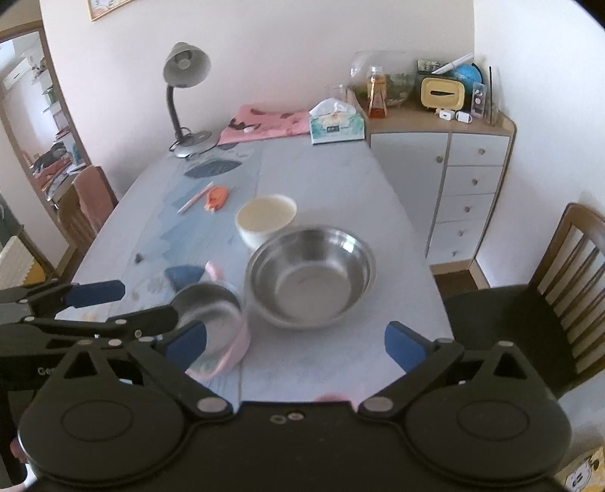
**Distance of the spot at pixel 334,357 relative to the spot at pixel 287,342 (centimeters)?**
7.0

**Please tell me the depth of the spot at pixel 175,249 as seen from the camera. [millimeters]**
560

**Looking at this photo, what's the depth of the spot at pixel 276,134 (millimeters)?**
881

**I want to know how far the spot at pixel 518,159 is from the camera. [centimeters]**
78.0

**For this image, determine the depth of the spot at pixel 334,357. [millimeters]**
361

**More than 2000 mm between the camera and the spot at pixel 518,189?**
No

